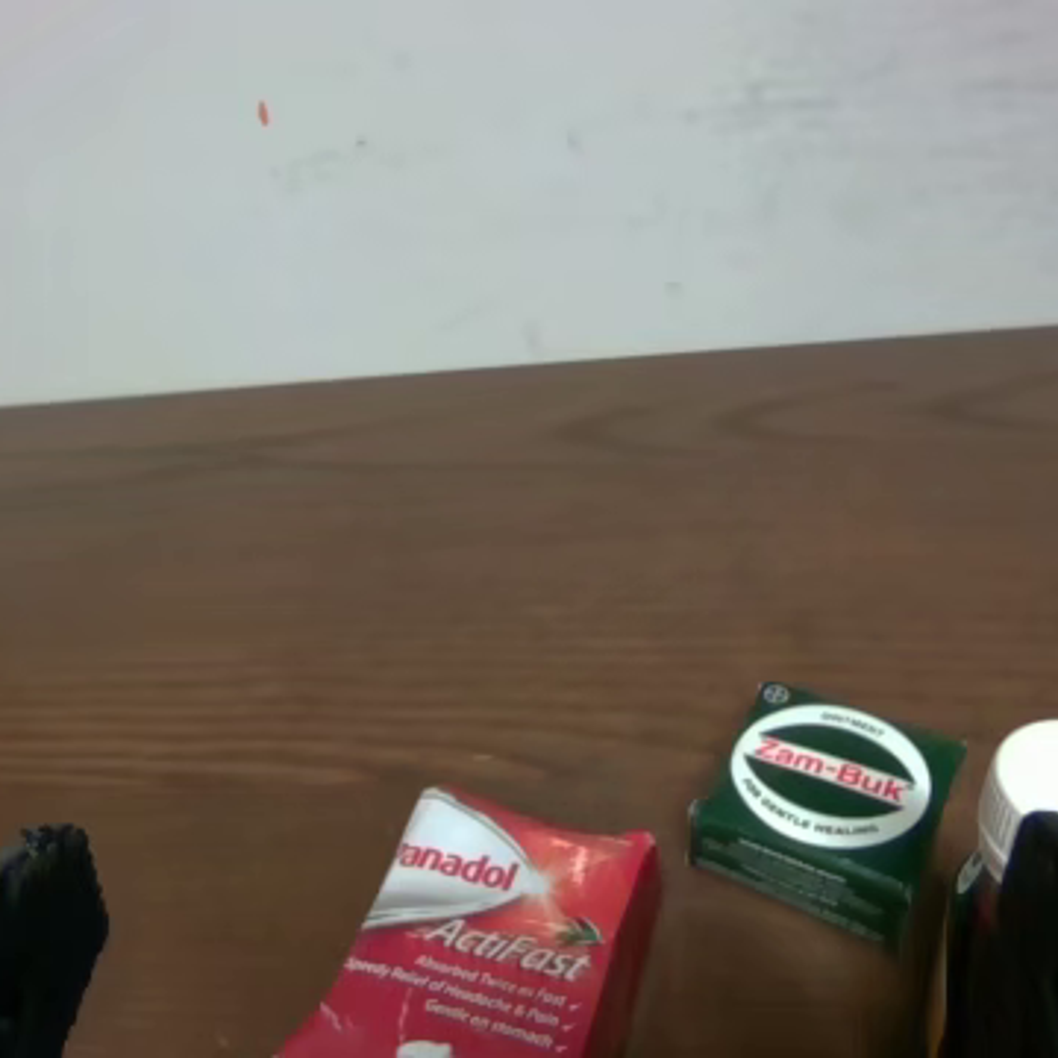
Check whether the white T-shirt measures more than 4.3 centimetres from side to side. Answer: No white T-shirt in view, so I can't say.
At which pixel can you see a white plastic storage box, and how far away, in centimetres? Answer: I can't find the white plastic storage box in this picture.
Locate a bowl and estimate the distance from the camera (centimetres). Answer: I can't answer that: there isn't a bowl in the photo.
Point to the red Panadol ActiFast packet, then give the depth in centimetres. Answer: [495, 941], 23 centimetres
